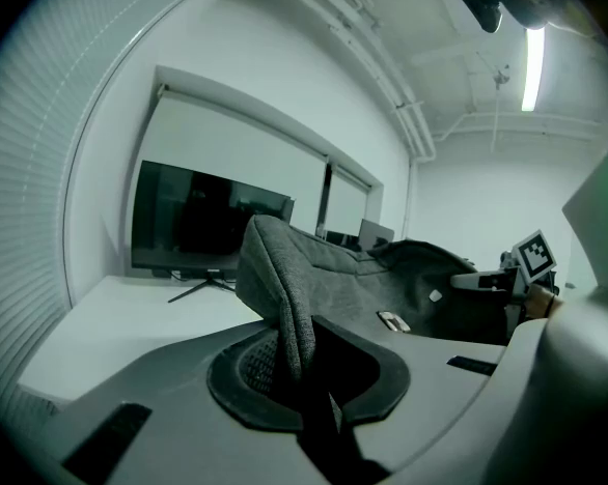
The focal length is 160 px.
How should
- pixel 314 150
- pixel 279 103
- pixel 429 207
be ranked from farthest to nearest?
1. pixel 429 207
2. pixel 314 150
3. pixel 279 103

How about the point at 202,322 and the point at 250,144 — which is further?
the point at 250,144

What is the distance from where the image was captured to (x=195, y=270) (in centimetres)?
51.8

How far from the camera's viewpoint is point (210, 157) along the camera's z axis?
2.352 feet

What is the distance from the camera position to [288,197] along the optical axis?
27.01 inches

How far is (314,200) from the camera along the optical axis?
1.24m

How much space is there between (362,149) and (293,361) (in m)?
1.68

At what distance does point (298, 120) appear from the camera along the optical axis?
85.5 cm

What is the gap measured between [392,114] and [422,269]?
2.31 meters

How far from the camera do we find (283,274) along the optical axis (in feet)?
0.34

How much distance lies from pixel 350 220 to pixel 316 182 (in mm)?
638

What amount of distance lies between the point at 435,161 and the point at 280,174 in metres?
2.92

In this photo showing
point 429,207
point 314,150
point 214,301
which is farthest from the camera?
point 429,207

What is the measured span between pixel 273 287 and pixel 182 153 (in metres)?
0.95

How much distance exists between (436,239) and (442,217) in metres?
0.40

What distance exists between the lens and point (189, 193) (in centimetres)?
44.3

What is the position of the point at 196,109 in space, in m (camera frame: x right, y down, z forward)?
(-0.593, -0.745, 0.600)

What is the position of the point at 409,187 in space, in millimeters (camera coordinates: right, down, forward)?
(1831, -954, 2356)

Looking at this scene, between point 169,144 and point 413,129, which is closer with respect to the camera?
point 169,144

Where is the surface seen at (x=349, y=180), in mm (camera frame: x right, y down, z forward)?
(480, -652, 1563)

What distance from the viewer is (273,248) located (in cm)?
11.1

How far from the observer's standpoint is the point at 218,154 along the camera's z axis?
743 mm
